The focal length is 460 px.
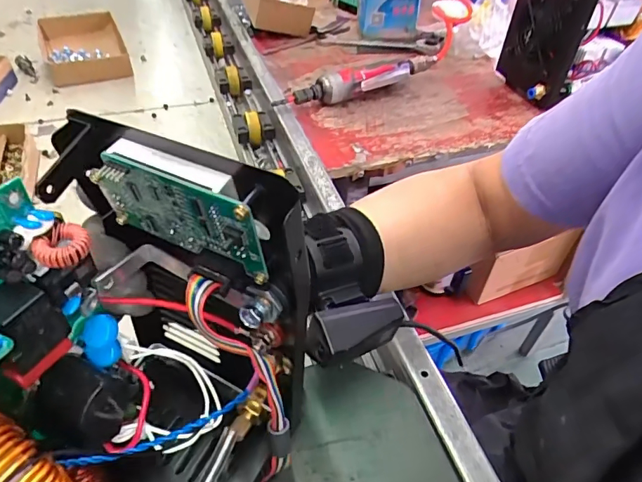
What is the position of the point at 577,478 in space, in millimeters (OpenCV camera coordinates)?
(128, 118, 229)

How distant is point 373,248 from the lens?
32.5 centimetres

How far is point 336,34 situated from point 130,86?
37.0 centimetres

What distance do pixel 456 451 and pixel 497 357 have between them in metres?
1.024

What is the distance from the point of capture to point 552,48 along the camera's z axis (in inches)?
23.78

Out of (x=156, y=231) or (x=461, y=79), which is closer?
(x=156, y=231)

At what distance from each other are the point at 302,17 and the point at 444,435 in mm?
686

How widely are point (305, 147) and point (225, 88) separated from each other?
25.5 cm

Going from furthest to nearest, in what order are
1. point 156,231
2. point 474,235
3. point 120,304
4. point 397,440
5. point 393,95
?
point 393,95 → point 474,235 → point 397,440 → point 120,304 → point 156,231

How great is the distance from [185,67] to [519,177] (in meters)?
0.723

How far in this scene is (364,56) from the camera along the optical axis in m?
0.751

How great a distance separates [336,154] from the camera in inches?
21.93

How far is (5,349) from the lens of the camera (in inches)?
6.45

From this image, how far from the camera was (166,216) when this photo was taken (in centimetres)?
21.7

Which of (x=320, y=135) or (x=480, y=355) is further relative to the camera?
(x=480, y=355)

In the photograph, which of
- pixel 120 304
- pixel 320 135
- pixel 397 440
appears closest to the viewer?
pixel 120 304

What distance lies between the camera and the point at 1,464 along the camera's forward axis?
0.566 feet

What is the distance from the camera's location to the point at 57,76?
2.566ft

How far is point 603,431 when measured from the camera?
221 millimetres

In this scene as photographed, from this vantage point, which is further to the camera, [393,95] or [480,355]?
[480,355]

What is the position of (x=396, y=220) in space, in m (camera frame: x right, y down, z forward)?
(0.055, -0.015, 0.336)

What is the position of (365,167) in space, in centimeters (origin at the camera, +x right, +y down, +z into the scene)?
(5.3, -8.8, 55.1)

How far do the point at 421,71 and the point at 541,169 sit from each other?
0.437m
